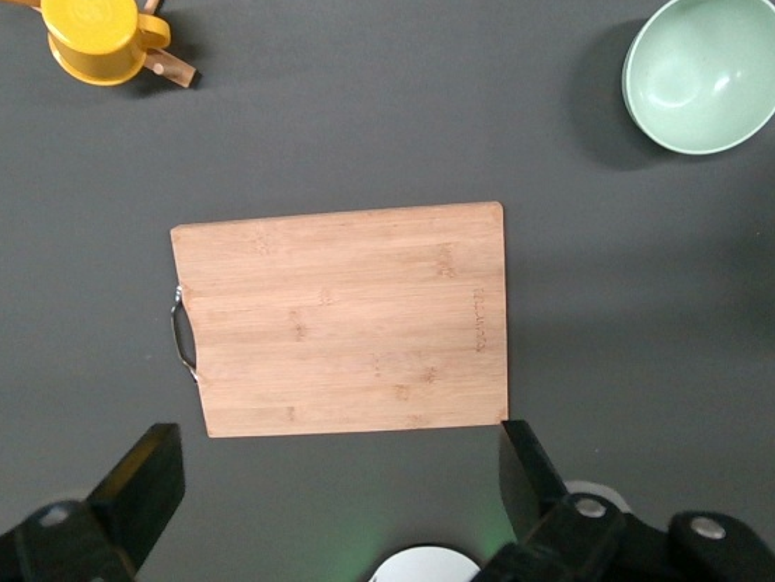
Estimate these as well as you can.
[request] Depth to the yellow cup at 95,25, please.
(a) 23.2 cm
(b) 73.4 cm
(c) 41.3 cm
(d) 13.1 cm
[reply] c
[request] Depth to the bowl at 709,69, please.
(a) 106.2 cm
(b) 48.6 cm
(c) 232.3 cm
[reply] b
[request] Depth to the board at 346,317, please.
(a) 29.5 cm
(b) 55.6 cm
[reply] b
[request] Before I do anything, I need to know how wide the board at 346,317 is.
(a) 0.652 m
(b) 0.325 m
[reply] b
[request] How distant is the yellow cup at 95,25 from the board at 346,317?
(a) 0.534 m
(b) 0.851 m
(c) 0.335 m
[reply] c
